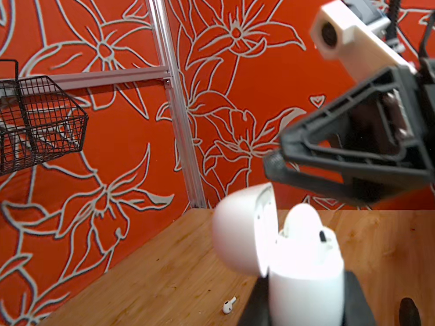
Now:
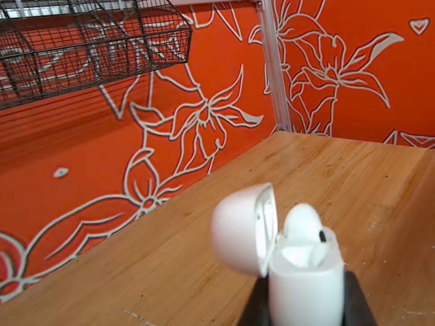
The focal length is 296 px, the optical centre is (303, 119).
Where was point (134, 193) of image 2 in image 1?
[0, 316]
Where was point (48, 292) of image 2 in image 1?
out of view
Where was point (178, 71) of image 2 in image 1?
[70, 159]
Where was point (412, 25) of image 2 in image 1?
[312, 100]
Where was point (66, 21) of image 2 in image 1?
out of view
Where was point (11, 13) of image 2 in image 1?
out of view
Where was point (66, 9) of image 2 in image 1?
out of view
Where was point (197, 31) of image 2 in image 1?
[96, 113]
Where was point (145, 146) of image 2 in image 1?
[20, 251]
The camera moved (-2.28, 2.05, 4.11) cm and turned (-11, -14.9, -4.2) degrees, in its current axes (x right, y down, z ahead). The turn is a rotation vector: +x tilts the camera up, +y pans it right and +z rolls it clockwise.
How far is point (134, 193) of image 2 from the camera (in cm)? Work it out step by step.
Same point in image 1: (0, 316)
Lens distortion: small, but non-square pixels can throw off triangulation
Depth by eye ≈ 62.3 cm
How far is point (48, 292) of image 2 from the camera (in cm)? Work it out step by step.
Same point in image 1: out of view, so can't triangulate
Depth by eye ≈ 44.8 cm
